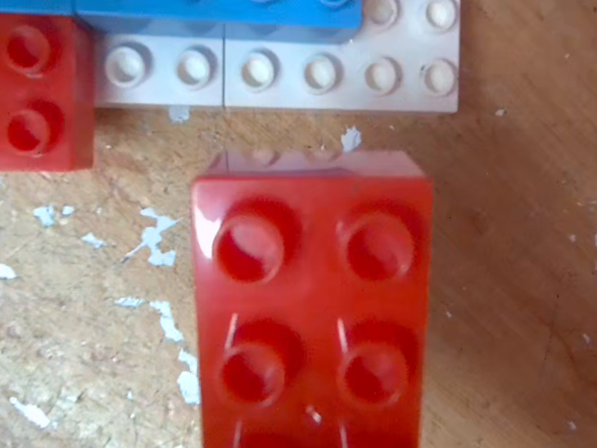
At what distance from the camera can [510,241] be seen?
0.582 feet

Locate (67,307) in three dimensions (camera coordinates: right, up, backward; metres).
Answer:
(-0.067, -0.022, -0.164)

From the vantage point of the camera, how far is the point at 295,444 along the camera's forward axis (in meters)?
0.09

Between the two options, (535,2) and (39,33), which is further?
(535,2)

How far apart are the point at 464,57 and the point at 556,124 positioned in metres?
0.04

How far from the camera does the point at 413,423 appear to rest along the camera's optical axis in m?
0.09

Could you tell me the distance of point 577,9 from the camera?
0.17 m

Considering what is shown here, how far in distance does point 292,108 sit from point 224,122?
0.02 meters

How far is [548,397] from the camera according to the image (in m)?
0.18

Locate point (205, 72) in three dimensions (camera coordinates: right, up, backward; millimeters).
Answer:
(-25, 38, -147)

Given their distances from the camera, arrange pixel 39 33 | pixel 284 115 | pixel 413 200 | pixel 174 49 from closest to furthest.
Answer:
pixel 413 200 → pixel 39 33 → pixel 174 49 → pixel 284 115

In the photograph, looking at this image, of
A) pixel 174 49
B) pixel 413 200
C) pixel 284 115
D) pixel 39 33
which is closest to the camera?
pixel 413 200

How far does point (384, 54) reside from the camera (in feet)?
0.51

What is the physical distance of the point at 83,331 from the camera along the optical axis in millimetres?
165

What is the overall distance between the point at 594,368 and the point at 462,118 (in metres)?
0.09

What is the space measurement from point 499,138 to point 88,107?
0.12 m

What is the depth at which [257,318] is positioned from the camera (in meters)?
0.08

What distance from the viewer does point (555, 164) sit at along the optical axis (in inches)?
6.97

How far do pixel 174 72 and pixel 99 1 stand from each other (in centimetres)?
2.7

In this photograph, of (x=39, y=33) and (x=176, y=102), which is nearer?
(x=39, y=33)

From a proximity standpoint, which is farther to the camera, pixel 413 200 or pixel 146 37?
pixel 146 37

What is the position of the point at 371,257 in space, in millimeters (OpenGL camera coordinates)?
(11, -4, -83)

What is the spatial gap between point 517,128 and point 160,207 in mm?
114
